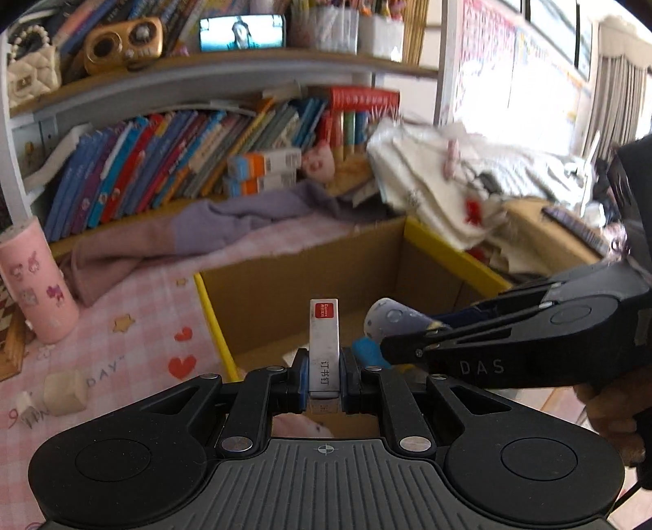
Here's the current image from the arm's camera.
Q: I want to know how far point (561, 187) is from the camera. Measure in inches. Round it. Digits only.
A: 52
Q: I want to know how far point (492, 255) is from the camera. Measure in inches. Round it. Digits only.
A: 18
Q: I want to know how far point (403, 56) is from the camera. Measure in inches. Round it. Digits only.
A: 21
